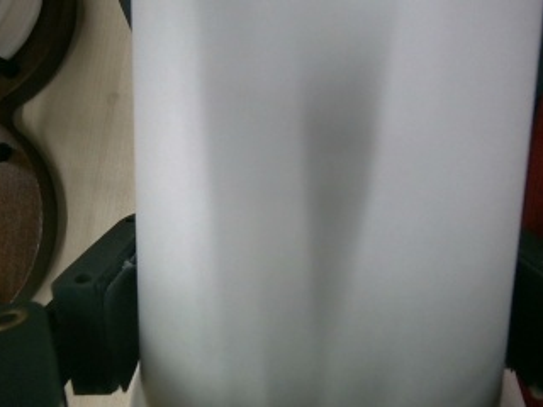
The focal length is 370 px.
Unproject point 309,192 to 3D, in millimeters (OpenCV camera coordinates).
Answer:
(5, -1, 49)

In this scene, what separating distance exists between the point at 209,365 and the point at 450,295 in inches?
1.50

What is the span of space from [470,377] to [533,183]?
0.518 ft

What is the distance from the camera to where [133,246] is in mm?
78

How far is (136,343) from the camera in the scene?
7.4cm

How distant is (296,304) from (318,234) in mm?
11

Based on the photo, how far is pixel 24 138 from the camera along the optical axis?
0.166 metres

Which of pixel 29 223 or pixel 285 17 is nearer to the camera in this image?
pixel 285 17

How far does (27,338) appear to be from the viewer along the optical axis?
57mm

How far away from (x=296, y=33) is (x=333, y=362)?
0.046 meters

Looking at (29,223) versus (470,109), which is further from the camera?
(29,223)

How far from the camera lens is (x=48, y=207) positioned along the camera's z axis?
0.160 metres

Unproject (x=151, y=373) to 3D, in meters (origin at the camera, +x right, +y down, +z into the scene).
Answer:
(-0.021, 0.030, 0.065)

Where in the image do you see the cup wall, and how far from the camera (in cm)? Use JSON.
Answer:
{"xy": [330, 204], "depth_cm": 5.0}

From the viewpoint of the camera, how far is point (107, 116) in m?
0.169

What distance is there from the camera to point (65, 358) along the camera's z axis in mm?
66

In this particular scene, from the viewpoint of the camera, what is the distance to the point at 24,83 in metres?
0.163

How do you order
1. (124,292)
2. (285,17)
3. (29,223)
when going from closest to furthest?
(285,17) < (124,292) < (29,223)
